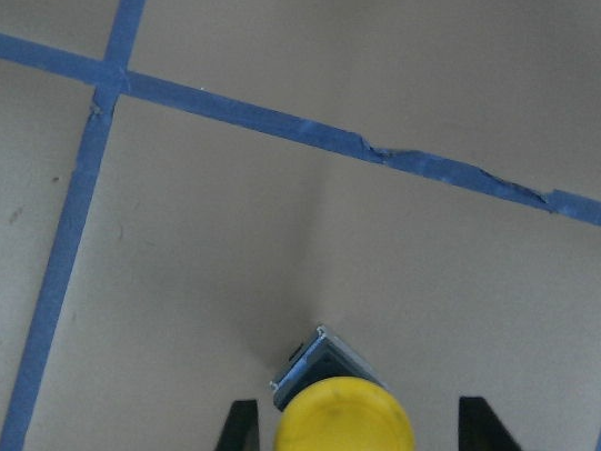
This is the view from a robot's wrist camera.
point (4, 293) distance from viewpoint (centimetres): 21
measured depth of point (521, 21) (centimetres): 21
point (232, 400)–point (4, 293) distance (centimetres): 10
